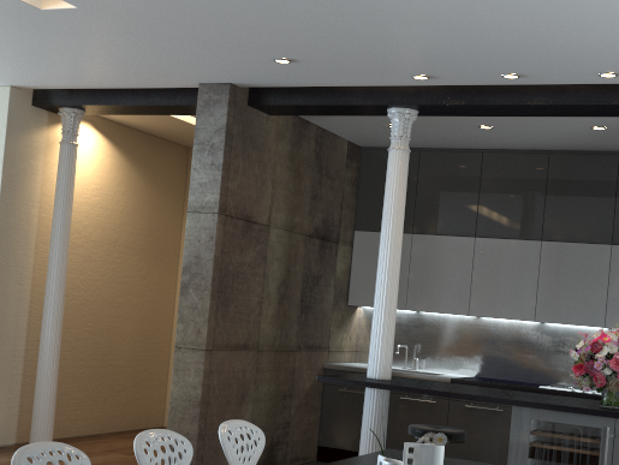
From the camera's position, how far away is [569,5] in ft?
17.6

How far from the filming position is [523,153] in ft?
31.8

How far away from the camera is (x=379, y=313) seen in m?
7.69

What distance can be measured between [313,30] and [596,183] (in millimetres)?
4094

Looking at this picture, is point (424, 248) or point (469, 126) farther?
point (424, 248)

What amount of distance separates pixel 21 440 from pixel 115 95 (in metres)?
3.07

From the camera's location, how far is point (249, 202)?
27.1 feet

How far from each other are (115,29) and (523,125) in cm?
352

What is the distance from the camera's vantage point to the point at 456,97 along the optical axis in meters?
7.50

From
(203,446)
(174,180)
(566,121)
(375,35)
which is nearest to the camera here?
(375,35)

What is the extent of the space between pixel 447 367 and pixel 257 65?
162 inches

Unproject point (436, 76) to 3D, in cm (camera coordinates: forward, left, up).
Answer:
(713, -84, 102)

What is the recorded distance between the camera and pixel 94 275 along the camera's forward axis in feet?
32.5

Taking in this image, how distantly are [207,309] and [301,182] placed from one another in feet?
5.92

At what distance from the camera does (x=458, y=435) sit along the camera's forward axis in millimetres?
6834

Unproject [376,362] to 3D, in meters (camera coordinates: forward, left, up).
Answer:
(7.65, -0.48, -0.93)

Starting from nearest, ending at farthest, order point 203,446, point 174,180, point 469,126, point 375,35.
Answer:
point 375,35, point 203,446, point 469,126, point 174,180

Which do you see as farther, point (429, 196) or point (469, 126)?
point (429, 196)

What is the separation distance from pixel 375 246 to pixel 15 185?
3.40 meters

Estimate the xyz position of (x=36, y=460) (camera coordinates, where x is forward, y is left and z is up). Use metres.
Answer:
(3.58, 0.93, -0.78)

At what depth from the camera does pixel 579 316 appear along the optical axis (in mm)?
9353

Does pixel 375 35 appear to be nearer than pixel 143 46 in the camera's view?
Yes

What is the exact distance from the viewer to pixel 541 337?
32.2 ft
